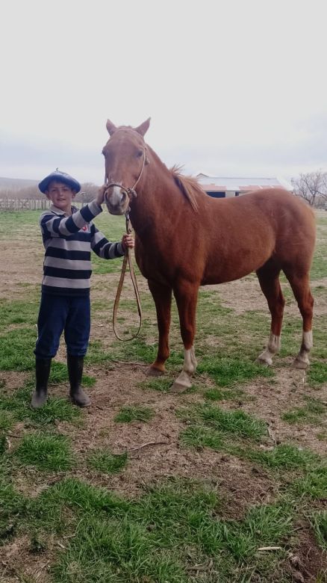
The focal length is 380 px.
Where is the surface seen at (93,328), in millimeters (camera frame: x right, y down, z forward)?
(-1058, 560, 5754)

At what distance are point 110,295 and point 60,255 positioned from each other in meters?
4.49

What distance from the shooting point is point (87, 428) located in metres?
3.16

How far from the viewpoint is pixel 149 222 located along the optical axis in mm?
3701

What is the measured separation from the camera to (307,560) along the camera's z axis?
200 centimetres

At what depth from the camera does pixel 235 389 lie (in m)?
3.95

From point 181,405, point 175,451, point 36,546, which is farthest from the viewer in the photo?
point 181,405

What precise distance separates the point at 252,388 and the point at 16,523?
8.45 ft

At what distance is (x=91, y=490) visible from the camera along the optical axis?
2.39m

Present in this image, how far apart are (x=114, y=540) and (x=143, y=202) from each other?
107 inches

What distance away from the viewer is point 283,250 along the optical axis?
4.64m

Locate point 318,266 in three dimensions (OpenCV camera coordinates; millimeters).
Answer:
(4587, -740, 11242)

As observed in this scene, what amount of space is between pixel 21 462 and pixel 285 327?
448cm

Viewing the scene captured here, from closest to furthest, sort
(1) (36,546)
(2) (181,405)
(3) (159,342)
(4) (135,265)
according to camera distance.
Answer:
(1) (36,546) < (2) (181,405) < (3) (159,342) < (4) (135,265)

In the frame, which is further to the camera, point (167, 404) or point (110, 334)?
point (110, 334)

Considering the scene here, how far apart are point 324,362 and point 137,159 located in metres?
3.24

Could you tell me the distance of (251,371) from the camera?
4348mm

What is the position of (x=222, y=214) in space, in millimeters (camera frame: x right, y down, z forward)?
(660, -870, 4277)

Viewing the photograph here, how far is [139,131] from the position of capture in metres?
3.55

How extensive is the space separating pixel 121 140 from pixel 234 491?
281cm

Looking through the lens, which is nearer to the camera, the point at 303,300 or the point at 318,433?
the point at 318,433

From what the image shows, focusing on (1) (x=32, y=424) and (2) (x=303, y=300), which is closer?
(1) (x=32, y=424)

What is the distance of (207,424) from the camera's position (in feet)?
10.7
